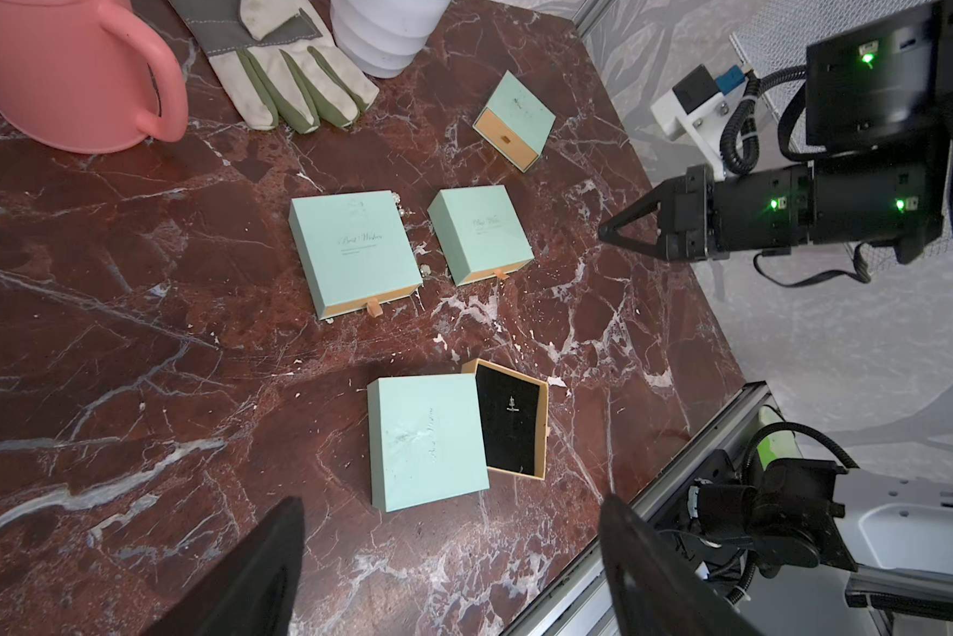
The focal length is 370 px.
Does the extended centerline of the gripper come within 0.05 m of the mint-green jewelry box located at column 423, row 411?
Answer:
no
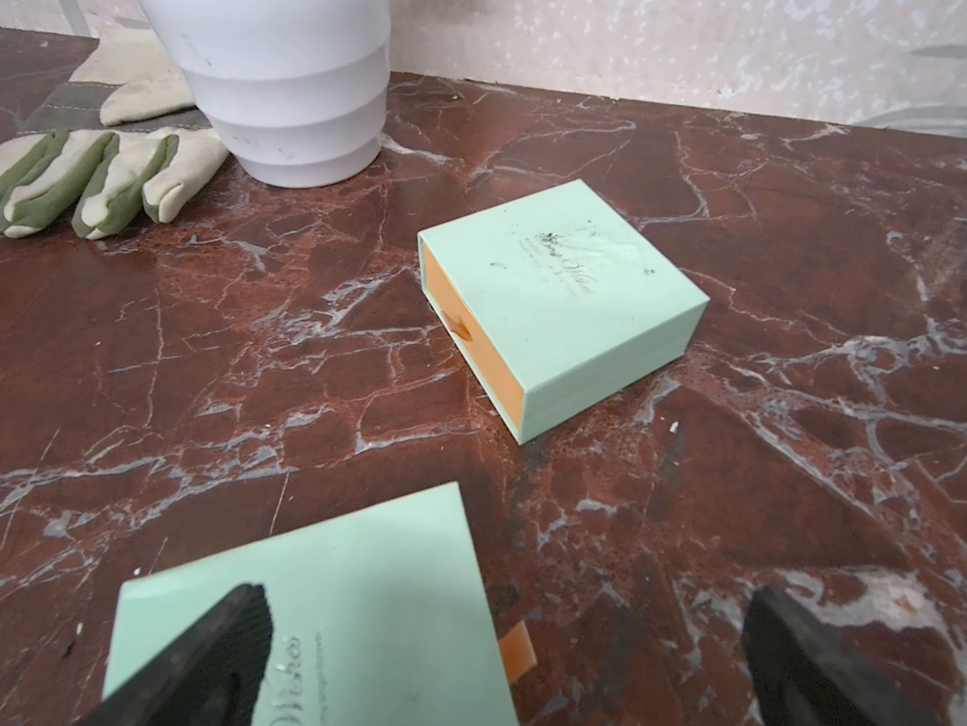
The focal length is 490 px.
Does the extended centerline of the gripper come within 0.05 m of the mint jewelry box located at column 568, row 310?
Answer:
yes
